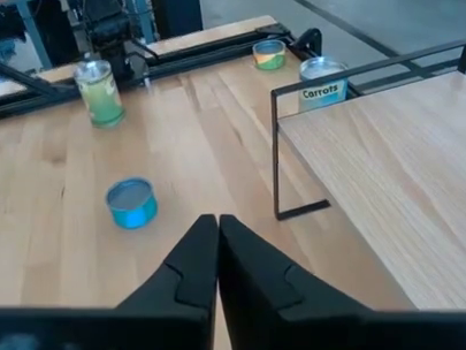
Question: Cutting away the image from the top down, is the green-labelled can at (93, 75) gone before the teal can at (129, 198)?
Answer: Yes

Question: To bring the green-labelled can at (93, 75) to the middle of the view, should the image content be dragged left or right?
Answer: Right

